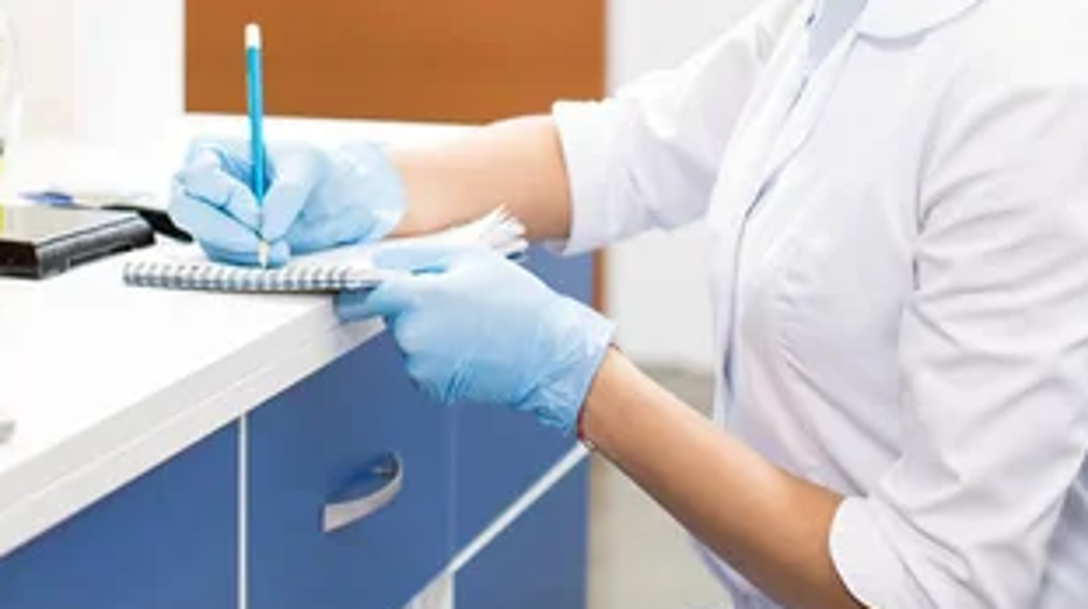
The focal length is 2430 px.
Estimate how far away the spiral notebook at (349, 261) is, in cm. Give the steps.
Endpoints: (124, 283), (526, 238)
Real size ≈ 22.7 cm
Apparent size = √((526 - 124)² + (283 - 238)²) = 405 px
Distance from the camera = focal length · real size / apparent size = 2430 · 22.7 / 405 = 136.2 cm
